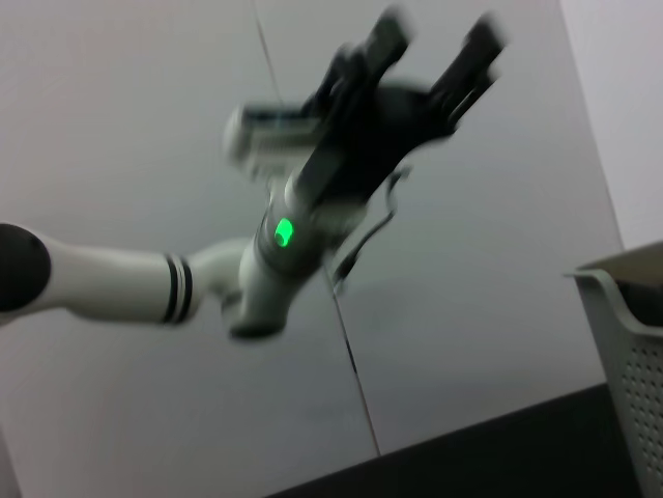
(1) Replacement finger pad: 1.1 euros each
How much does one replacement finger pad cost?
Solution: One replacement finger pad costs 1.1 euros.
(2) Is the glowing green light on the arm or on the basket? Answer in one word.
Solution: Arm
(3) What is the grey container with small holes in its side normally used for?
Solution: It is normally used for storing or carrying things.
(4) From where the camera stands, is the spot at (557, 476) or the spot at (470, 289) closer? Use a full sentence.
Solution: Measured from the camera, the closer of the spot at (557, 476) and the spot at (470, 289) is the spot at (557, 476).
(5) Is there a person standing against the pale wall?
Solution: No, nobody is there.
(6) The spot at (497, 457) from the spot at (457, 286), distance? Use a full sentence.
Solution: Between the spot at (497, 457) and the spot at (457, 286), the distance is 20.3cm.
